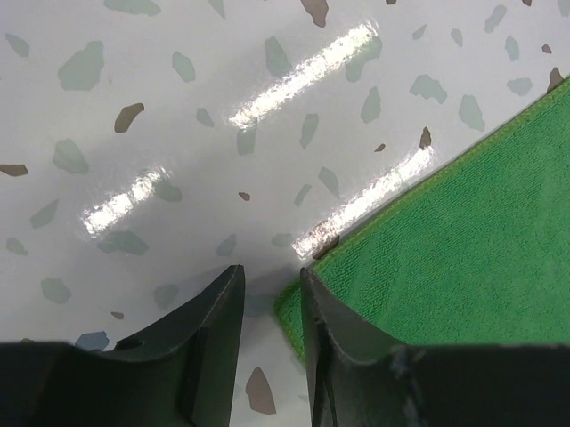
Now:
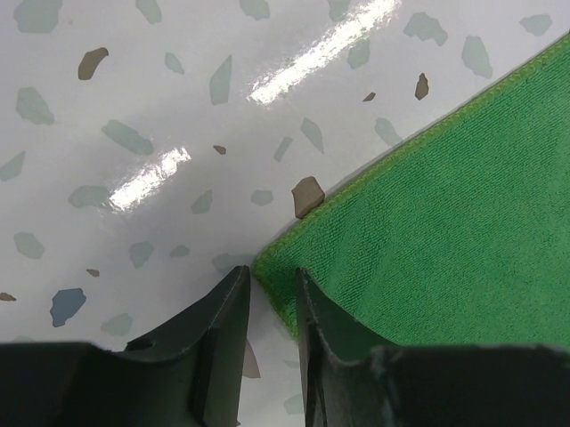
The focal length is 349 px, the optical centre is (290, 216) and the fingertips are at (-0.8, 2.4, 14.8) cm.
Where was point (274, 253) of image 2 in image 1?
[293, 293]
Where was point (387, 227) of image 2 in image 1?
[396, 265]
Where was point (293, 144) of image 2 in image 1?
[312, 191]
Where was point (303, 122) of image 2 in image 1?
[320, 170]
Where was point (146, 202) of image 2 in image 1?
[172, 246]
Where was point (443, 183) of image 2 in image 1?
[445, 224]
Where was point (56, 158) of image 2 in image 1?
[88, 205]
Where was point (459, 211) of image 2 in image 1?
[458, 249]
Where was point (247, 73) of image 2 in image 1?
[271, 126]
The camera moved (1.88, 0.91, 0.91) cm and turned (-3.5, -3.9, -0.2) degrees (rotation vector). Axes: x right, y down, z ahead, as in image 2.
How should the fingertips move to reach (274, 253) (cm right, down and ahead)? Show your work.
Match in image 1: (293, 293)
Lens distortion: small
With the camera's turn undone = (293, 293) rotated by (3.5, 3.9, 0.2) degrees = (316, 271)
Disparity in x = 316 − 274 = 42 px
Pixels from centre = 316 − 290 = 26 px
Depth = (focal length × move right − pixels from centre × move ahead) / disparity = (349 × 1.88 − 26 × 0.91) / 42 = (656.12 − 23.66) / 42 = 632.46 / 42 = 15.1 cm
Right of the camera = (x − centre x) × depth / focal length = (274 − 290) × 15.1 / 349 = -0.7 cm
Down from the camera = (y − centre y) × depth / focal length = (253 − 216) × 15.1 / 349 = 1.6 cm
Offset = (right, down, depth) − fingertips = (-0.7, 1.6, 15.1) − (-0.8, 2.4, 14.8) = (0.1, -0.8, 0.3) cm
Between the fingers? maybe
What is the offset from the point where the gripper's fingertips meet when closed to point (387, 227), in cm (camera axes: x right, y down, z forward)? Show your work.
Match in image 1: (396, 265)
Lens distortion: small
With the camera's turn undone = (396, 265) rotated by (3.5, 3.9, 0.2) degrees = (422, 245)
Disparity in x = 422 − 387 = 35 px
Pixels from centre = 422 − 290 = 132 px
Depth = (focal length × move right − pixels from centre × move ahead) / disparity = (349 × 1.88 − 132 × 0.91) / 35 = (656.12 − 120.12) / 35 = 536 / 35 = 15.3 cm
Right of the camera = (x − centre x) × depth / focal length = (387 − 290) × 15.3 / 349 = 4.3 cm
Down from the camera = (y − centre y) × depth / focal length = (227 − 216) × 15.3 / 349 = 0.5 cm
Offset = (right, down, depth) − fingertips = (4.3, 0.5, 15.3) − (-0.8, 2.4, 14.8) = (5.1, -1.9, 0.5) cm
Between the fingers? no
